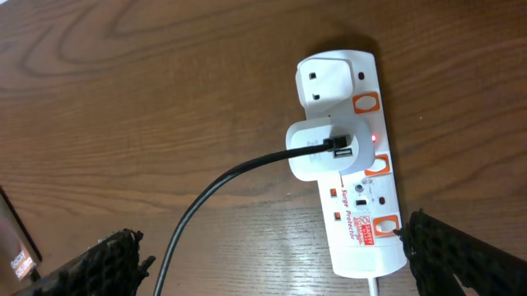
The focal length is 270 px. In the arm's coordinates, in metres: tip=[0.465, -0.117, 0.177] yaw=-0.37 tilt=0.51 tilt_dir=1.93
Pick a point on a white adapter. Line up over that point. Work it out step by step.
White adapter: at (338, 80)
Going straight down, the gripper lands at: (317, 180)
Error right in the image ~ 0.013 m
Error up in the image ~ 0.083 m
Image right, in the arm's axes = (cos(yaw), sin(yaw)) = (cos(-0.37), sin(-0.37)) = (0.932, -0.362)
Image up, in the arm's axes = (-sin(yaw), cos(yaw)) = (0.362, 0.932)
Move = error right * image right + error up * image up = 0.013 * (0.932, -0.362) + 0.083 * (0.362, 0.932) = (0.042, 0.073) m
New position = tip + move = (0.465, -0.117) + (0.042, 0.073) = (0.507, -0.044) m
Distance to move = sqrt(0.042**2 + 0.073**2) = 0.084 m
Lined up before the move (within 0.02 m)? 0.084 >= 0.02, so no
